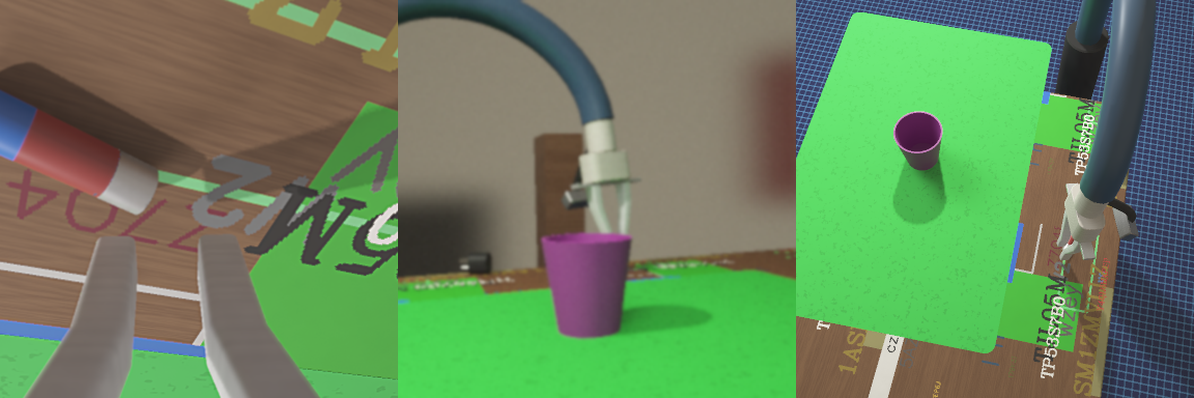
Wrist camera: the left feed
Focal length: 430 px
In camera coordinates, the spot at (280,211) has a depth of 143mm.
The spot at (310,86) appears at a camera distance of 116mm.
Depth comparison of the spot at (19,22) and the spot at (240,209): the farther is the spot at (240,209).
Straight-line distance, the battery at (56,148) to the spot at (310,86): 67mm.
The estimated depth of the battery at (56,148) from the camera is 101mm.
